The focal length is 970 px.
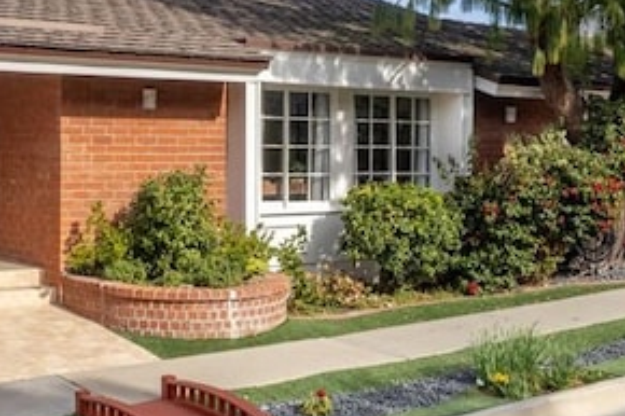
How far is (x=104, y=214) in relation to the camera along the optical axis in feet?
34.2

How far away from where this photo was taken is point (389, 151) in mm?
13422

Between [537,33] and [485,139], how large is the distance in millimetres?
2542

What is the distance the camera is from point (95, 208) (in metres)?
10.3

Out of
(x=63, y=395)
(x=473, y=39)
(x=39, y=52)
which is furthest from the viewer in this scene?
(x=473, y=39)

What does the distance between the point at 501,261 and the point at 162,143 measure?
4.55 m

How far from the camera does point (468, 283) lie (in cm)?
1247

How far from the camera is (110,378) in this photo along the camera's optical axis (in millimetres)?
8043

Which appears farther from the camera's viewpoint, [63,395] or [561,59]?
[561,59]

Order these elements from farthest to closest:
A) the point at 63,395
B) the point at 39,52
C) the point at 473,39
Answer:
the point at 473,39
the point at 39,52
the point at 63,395

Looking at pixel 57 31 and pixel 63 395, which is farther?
pixel 57 31

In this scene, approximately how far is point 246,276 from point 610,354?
142 inches

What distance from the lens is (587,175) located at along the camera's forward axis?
12.4m

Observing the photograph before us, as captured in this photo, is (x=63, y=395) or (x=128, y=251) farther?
(x=128, y=251)

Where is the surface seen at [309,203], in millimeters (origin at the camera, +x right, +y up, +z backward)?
(-51, 60, -12510)

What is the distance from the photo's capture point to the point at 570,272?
13721 millimetres

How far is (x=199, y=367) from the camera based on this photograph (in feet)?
27.9

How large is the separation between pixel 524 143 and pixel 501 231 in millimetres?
1983

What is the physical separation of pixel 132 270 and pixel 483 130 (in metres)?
6.50

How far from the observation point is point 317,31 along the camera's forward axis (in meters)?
12.8

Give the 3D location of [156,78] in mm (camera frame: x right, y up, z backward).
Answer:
(-1718, 1421, -10526)

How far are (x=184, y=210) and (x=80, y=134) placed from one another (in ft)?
4.60

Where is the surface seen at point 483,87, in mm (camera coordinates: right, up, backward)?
(2357, 1681, -13668)
